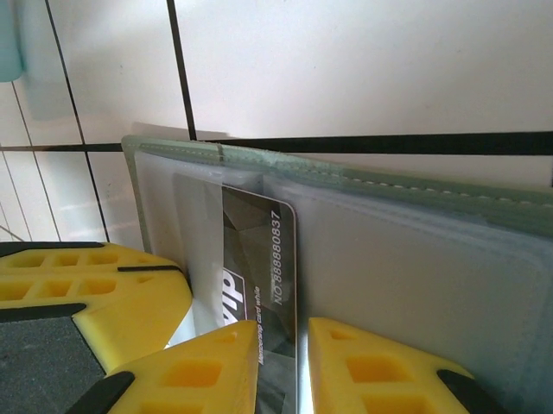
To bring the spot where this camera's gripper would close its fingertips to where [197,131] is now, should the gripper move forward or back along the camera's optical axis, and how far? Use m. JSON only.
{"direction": "forward", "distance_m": 0.021}

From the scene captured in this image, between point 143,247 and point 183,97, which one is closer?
point 183,97

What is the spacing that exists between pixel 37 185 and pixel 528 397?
0.31m

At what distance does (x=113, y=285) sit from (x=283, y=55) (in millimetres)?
90

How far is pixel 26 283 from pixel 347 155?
4.15 inches

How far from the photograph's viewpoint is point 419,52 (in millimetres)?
64

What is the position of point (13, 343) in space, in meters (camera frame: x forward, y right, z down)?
(0.090, -0.070, 0.035)

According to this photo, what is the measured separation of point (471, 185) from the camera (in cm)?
6.4

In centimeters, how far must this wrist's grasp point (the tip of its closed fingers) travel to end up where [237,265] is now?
2.5

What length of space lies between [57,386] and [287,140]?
96mm

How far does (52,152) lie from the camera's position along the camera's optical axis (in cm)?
21.9

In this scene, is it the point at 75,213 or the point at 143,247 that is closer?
the point at 143,247

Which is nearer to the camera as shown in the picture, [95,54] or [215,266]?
[215,266]

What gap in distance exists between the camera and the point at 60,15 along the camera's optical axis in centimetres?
15.7

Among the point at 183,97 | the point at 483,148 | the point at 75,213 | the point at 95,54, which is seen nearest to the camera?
the point at 483,148

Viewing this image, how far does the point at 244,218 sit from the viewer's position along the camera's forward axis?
3.85 inches

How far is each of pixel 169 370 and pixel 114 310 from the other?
0.05 m

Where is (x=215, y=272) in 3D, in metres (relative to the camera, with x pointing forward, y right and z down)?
(0.115, -0.020, 0.021)

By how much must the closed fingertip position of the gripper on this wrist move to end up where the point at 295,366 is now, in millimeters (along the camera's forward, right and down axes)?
(7, 3, 11)

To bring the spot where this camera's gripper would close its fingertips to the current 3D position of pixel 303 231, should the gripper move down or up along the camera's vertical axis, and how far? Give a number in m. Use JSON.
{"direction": "up", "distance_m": 0.029}

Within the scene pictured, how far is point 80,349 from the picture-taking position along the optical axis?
97mm

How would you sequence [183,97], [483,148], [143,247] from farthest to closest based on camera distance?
[143,247]
[183,97]
[483,148]

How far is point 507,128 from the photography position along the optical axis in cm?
5.8

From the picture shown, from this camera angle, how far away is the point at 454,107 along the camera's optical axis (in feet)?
0.20

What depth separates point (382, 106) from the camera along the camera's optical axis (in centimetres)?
7.1

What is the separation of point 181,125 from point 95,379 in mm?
85

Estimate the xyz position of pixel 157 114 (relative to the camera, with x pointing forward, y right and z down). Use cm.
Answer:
(12.7, -4.4, -3.6)
